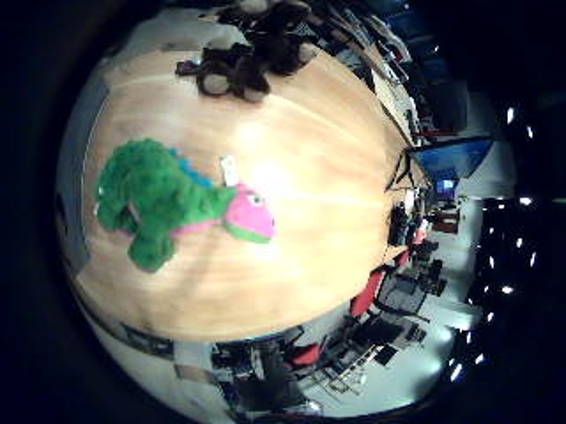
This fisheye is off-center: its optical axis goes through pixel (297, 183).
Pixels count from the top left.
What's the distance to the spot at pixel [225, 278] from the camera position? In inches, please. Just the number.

6.8

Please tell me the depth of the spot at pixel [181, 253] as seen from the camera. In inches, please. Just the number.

5.6

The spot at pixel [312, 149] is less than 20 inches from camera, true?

yep

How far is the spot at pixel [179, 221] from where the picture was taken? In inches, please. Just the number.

4.0

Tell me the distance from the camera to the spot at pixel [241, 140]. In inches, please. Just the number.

7.1

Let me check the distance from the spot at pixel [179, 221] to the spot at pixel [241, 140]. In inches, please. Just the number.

5.4

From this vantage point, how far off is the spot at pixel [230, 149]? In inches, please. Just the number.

6.9

